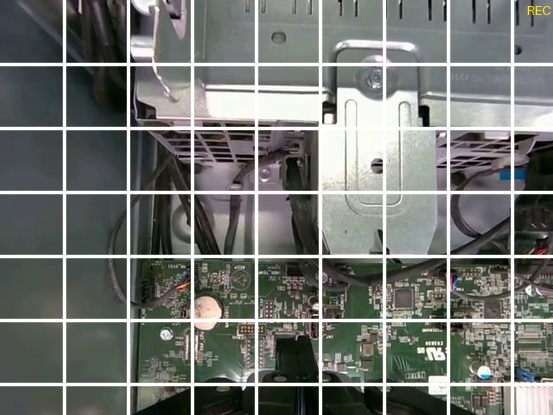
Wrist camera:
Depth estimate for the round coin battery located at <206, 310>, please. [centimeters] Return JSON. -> {"answer_cm": 20.3}
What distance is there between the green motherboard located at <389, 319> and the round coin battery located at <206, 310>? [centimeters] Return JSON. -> {"answer_cm": 11.3}
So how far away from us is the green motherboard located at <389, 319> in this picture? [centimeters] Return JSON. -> {"answer_cm": 21.4}
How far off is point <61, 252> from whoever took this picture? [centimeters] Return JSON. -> {"answer_cm": 13.0}
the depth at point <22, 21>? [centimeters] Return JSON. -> {"answer_cm": 10.9}
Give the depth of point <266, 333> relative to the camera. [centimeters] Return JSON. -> {"answer_cm": 21.0}
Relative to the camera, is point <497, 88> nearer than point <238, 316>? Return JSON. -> {"answer": true}
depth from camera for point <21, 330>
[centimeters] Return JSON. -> {"answer_cm": 10.7}
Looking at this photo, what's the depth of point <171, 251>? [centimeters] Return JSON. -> {"answer_cm": 22.6}
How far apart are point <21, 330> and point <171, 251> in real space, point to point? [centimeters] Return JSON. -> {"answer_cm": 12.0}
